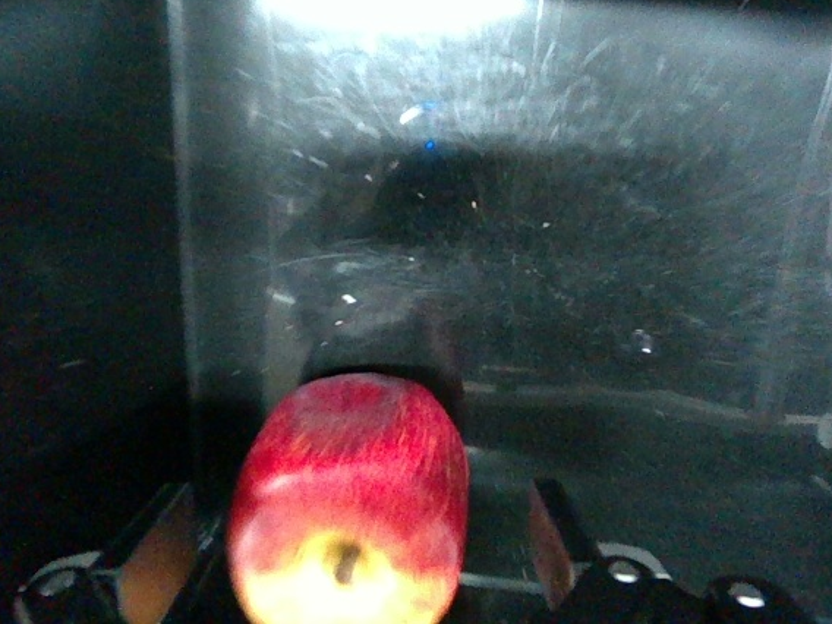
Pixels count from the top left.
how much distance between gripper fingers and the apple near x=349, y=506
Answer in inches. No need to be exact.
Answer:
Something like 1 inch.
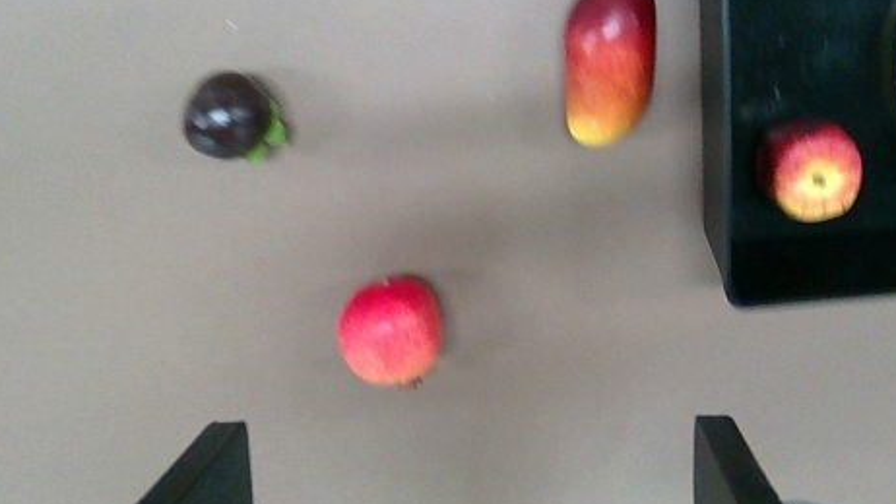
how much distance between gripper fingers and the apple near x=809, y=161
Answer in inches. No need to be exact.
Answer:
Something like 16 inches.
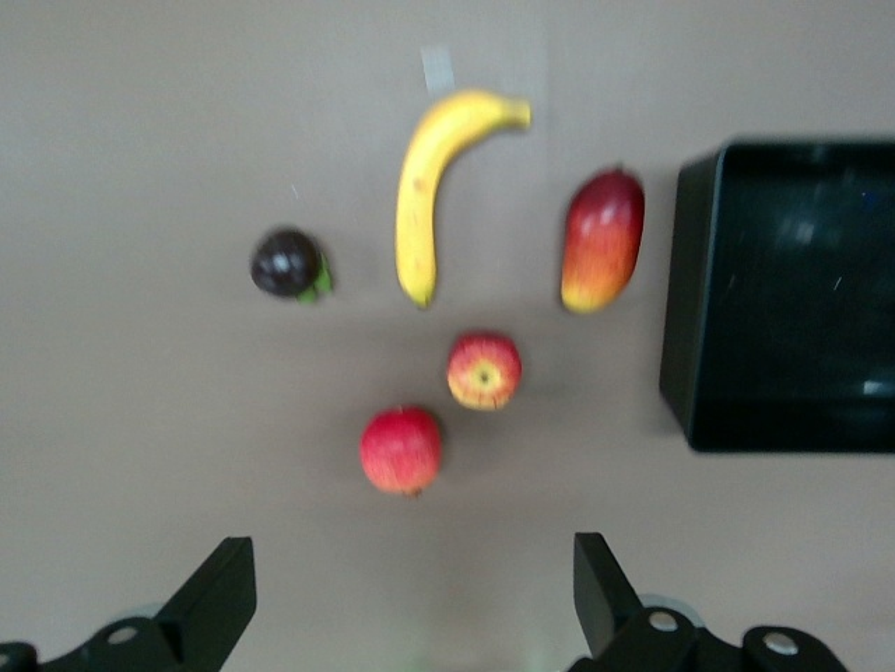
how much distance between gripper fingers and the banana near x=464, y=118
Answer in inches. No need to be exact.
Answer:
Something like 14 inches.
